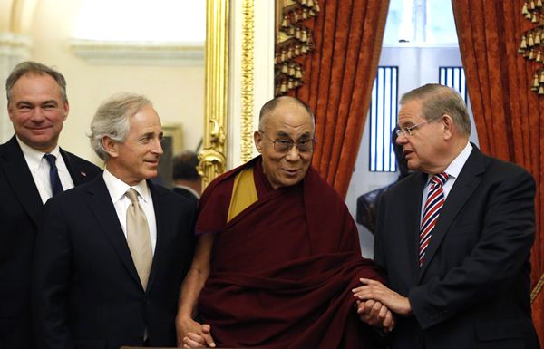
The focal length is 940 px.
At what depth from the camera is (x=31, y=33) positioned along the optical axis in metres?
6.12

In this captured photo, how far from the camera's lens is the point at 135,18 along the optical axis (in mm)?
6199

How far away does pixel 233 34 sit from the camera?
20.2 ft

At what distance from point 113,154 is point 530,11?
3.23m

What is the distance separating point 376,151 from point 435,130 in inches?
88.3

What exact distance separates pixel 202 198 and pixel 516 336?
60.4 inches

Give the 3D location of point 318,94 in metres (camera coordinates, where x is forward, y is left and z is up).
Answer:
(6.24, -0.31, 0.53)

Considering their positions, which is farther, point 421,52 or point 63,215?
point 421,52

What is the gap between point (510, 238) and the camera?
152 inches

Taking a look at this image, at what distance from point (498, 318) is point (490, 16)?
2855mm

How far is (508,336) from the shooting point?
3889 millimetres

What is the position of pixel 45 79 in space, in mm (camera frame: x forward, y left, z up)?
(4457, 1074, 452)

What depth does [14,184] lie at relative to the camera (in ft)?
13.9

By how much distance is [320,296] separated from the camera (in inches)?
159

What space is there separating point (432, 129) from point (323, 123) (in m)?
2.12

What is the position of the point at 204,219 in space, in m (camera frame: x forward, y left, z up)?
(4.26, 0.31, -0.21)

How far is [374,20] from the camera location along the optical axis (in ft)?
20.6

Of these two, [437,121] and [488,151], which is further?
[488,151]

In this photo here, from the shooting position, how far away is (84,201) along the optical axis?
4.07m

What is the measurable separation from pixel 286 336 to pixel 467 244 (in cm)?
86

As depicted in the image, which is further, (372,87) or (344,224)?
(372,87)
